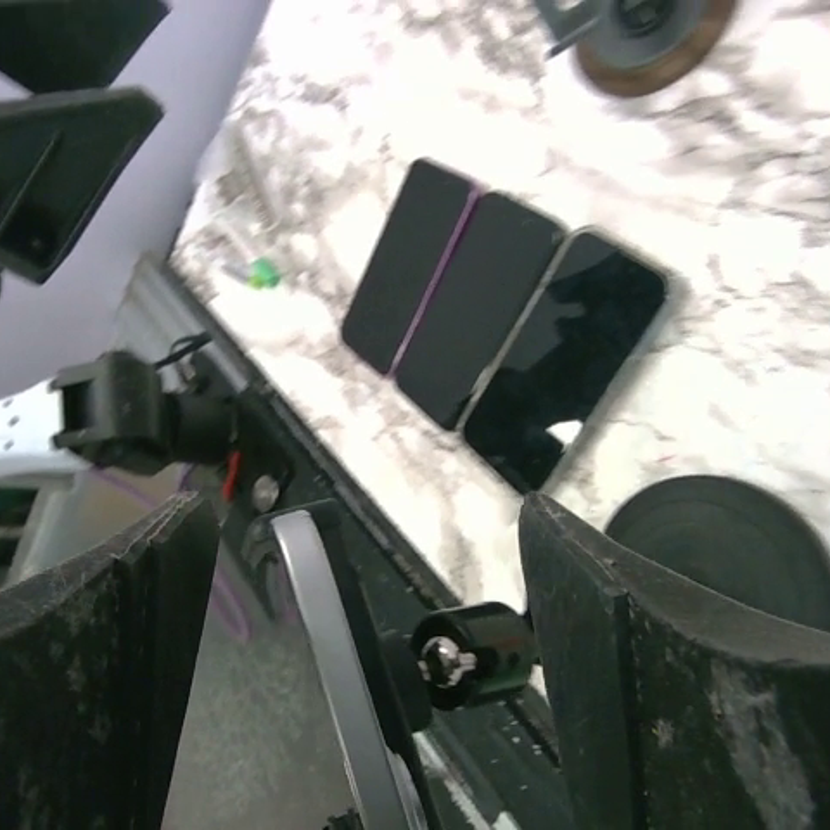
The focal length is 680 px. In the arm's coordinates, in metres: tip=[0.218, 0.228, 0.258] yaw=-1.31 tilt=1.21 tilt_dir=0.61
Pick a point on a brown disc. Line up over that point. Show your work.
Brown disc: pixel (645, 78)
Spot straight below the gripper: (715, 528)
Offset right in the picture ≈ -0.009 m
Offset up in the picture ≈ 0.242 m
Picture right, in the arm's axes = (cos(yaw), sin(yaw)) = (cos(-1.31), sin(-1.31)) = (0.258, -0.966)
Picture up, in the arm's axes = (-sin(yaw), cos(yaw)) = (0.966, 0.258)
Move = offset right × picture right + offset up × picture up = -0.009 × (0.258, -0.966) + 0.242 × (0.966, 0.258) = (0.231, 0.071) m
New position = tip + move = (0.218, 0.228) + (0.231, 0.071) = (0.449, 0.299) m
Length of the move = √(0.231² + 0.071²) = 0.242 m
Lined up already (within 0.02 m)? 0.242 ≥ 0.02, so no
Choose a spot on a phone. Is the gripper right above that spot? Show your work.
Phone: pixel (433, 203)
Spot straight below the gripper: (715, 528)
Offset right in the picture ≈ -0.158 m
Offset up in the picture ≈ 0.225 m
Picture right, in the arm's axes = (cos(yaw), sin(yaw)) = (cos(-1.31), sin(-1.31)) = (0.258, -0.966)
Picture up, in the arm's axes = (-sin(yaw), cos(yaw)) = (0.966, 0.258)
Move = offset right × picture right + offset up × picture up = -0.158 × (0.258, -0.966) + 0.225 × (0.966, 0.258) = (0.177, 0.211) m
New position = tip + move = (0.218, 0.228) + (0.177, 0.211) = (0.395, 0.439) m
Length of the move = √(0.177² + 0.211²) = 0.275 m
Lined up (within 0.02 m)? 0.275 ≥ 0.02, so no
